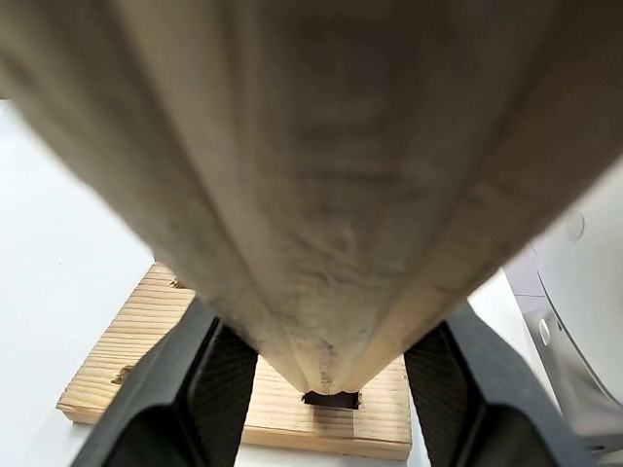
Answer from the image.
point (322, 43) distance from viewpoint: 3 centimetres
foreground pick, point (68, 229) vs point (311, 263): Point (311, 263)
point (526, 315) farther than point (249, 315) by: 20 centimetres
point (100, 308) depth: 29 centimetres
point (260, 124) range from camera: 3 centimetres
d(point (100, 308), point (68, 229)): 16 centimetres
